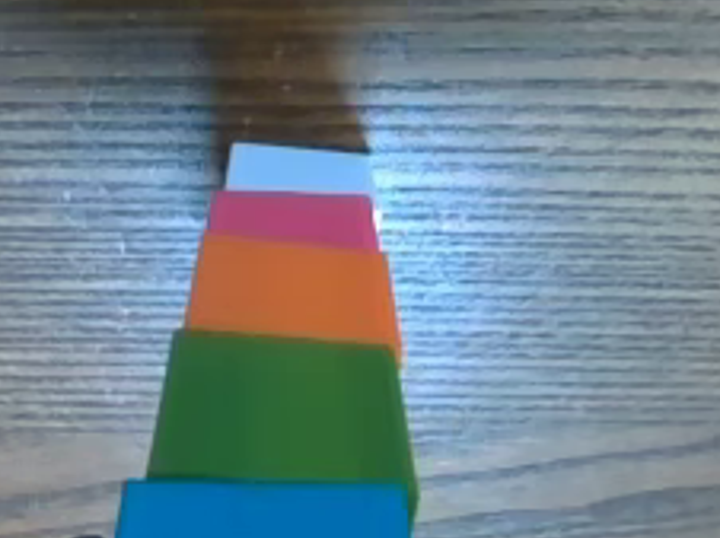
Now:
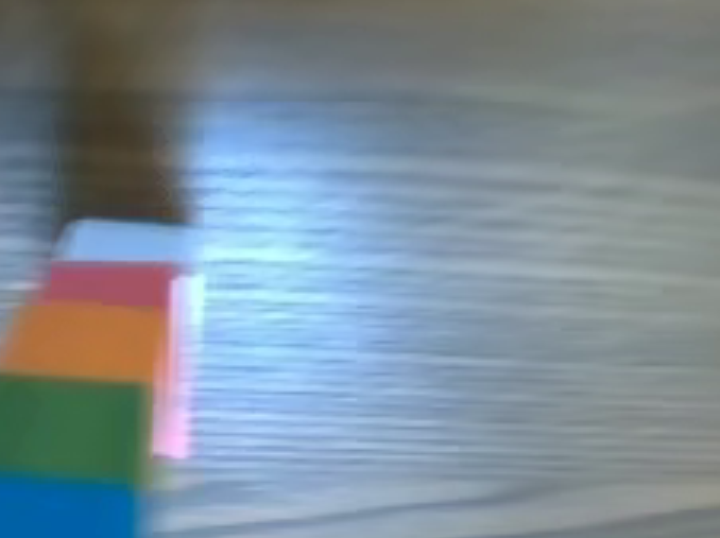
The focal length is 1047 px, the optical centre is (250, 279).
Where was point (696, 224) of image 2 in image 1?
out of view
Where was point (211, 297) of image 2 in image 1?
[385, 229]
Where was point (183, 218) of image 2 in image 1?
[350, 141]
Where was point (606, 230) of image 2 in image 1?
out of view
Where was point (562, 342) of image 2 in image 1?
out of view
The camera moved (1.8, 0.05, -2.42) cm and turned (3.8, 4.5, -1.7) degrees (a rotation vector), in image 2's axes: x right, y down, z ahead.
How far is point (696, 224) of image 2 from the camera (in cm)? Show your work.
Match in image 1: out of view, so can't triangulate
Estimated depth ≈ 21.9 cm
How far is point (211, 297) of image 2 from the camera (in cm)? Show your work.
Match in image 1: (385, 229)
Lens distortion: small
Corrected for the turn = (385, 229) rotated by (-3.8, -4.5, 1.7) degrees = (302, 301)
Disparity in x = 302 - 211 = 91 px
Pixels from centre = 302 - 250 = 52 px
Depth = (focal length * move right - pixels from centre * move ahead) / disparity = (1047 * 1.8 - 52 * (-2.42)) / 91 = (1884.6 - (-125.84)) / 91 = 2010.44 / 91 = 22.1 cm
